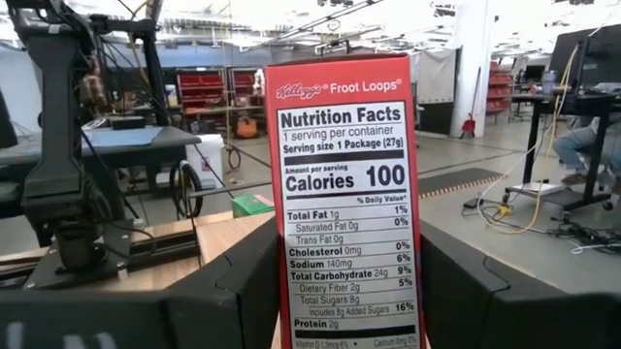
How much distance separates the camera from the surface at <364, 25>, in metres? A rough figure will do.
Its depth is about 5.43 m.
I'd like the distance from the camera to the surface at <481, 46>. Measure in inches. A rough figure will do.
I'd estimate 203 in.
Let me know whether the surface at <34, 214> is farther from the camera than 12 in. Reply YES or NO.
YES
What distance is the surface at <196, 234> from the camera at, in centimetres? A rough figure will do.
Looks like 30 cm.
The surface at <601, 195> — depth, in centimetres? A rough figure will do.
Close to 264 cm.
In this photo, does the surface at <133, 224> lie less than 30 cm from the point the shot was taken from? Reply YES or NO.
NO
